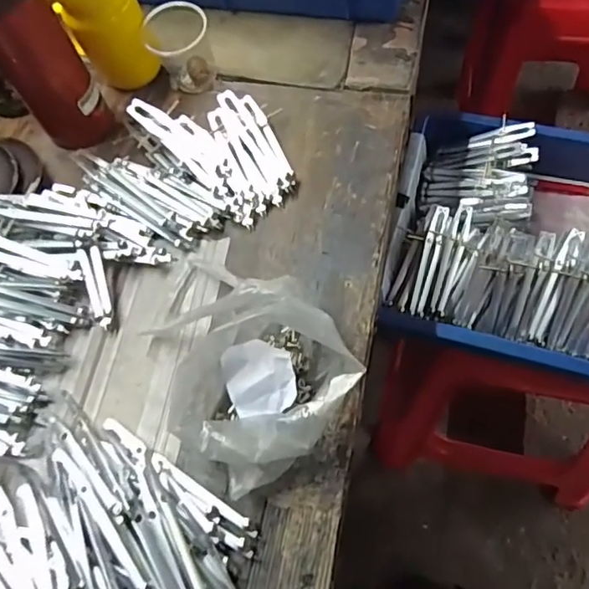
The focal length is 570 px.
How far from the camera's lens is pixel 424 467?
96.8cm

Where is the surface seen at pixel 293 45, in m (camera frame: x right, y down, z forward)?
(-0.002, -0.282, 0.615)

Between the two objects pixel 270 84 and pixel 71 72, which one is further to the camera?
pixel 270 84

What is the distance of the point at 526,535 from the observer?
3.020ft

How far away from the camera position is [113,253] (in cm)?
50.7

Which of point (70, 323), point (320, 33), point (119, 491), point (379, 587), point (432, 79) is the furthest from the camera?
point (432, 79)

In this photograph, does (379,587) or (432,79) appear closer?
(379,587)

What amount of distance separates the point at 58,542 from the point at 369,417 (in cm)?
62.6

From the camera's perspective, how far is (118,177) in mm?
528

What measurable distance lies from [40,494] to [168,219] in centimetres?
23.2

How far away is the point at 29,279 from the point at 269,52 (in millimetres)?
341

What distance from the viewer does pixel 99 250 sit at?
508 mm

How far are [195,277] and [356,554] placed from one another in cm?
64.8

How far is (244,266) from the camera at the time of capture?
0.506 metres

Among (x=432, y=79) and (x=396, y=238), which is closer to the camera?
(x=396, y=238)

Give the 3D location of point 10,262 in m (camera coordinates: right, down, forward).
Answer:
(-0.245, -0.031, 0.512)

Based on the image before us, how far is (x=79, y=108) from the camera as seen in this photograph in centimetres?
54.9

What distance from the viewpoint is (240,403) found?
0.443 m

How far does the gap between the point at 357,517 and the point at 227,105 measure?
70.9 centimetres

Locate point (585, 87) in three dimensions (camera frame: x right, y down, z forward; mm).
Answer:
(692, -492, 1255)

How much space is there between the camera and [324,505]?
416 mm

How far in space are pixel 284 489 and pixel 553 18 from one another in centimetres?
83.5

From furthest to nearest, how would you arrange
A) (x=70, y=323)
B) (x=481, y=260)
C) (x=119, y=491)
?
(x=481, y=260) > (x=70, y=323) > (x=119, y=491)
